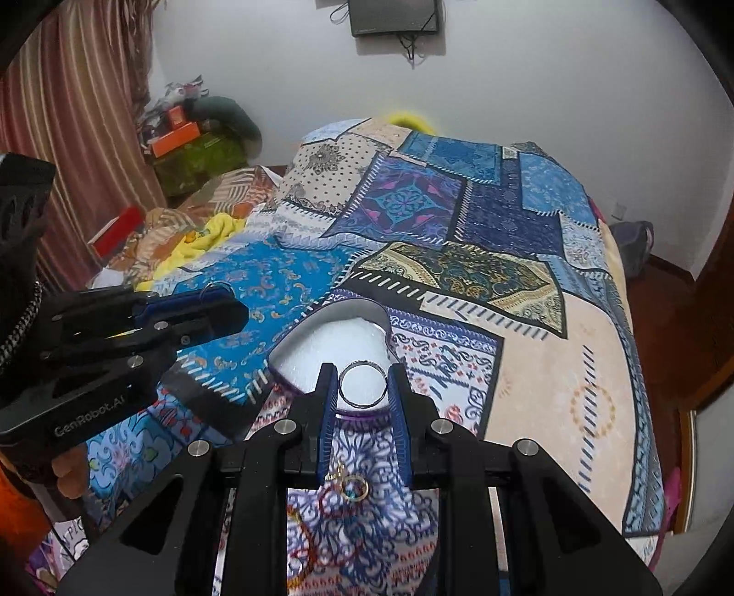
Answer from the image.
how about the spot at <472, 404>, is it farther than 0.1 m from the camera
Answer:
yep
The spot at <438, 190> and the spot at <424, 320>: which one is nearer to the camera?
Answer:
the spot at <424, 320>
How much distance separates the camera from the spot at <503, 120> in metres? Roughly is fine.
Answer:
0.98 m
From the spot at <472, 404>, how far is the spot at <424, 320> in metres? Roughly is fine.
Answer:
0.09 m
